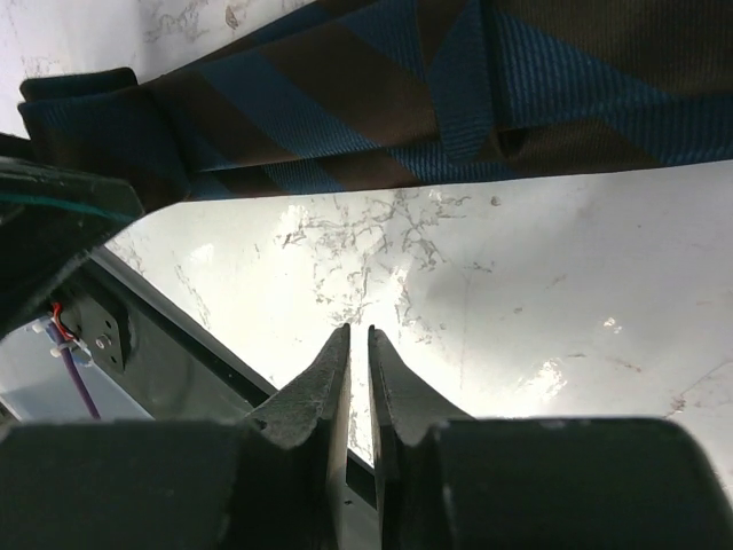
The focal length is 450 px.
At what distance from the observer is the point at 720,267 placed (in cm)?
10.2

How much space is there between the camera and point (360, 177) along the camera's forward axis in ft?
0.45

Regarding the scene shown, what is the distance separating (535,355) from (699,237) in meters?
0.06

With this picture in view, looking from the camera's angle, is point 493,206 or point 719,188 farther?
point 493,206

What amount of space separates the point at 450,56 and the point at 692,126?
0.164 feet

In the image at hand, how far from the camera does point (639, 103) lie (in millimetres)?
85

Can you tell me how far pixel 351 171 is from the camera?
137 millimetres

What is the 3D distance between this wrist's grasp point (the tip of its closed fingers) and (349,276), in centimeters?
3.0

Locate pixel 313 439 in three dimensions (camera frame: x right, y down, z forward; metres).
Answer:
(-0.007, 0.023, 0.064)

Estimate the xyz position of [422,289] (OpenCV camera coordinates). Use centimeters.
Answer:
(2.0, 0.4, 15.4)

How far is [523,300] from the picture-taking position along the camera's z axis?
13.4 cm

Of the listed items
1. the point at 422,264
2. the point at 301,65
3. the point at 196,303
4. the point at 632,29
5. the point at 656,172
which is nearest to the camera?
the point at 632,29

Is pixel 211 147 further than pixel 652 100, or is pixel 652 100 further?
pixel 211 147

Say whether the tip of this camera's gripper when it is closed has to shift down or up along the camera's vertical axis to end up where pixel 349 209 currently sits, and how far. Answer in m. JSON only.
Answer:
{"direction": "up", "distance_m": 0.044}

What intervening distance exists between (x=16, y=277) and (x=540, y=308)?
14.5 cm

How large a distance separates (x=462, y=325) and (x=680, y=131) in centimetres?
8.4

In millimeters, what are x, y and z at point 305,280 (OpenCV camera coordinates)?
(-24, 2, 185)

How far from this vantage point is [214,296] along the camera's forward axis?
0.759 ft

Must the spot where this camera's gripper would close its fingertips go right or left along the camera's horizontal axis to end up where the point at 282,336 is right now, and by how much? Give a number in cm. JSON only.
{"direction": "left", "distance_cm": 3.7}

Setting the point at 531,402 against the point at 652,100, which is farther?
the point at 531,402

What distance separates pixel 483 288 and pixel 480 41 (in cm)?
7.2

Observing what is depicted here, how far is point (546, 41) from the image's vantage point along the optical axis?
87 mm

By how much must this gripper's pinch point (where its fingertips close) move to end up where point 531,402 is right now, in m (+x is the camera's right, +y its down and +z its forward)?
(0.058, 0.022, 0.001)

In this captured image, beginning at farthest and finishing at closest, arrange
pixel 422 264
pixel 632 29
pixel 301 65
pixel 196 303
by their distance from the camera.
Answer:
pixel 196 303
pixel 422 264
pixel 301 65
pixel 632 29

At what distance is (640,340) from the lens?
0.395ft

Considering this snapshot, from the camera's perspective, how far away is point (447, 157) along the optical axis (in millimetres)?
114

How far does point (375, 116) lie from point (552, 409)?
108 millimetres
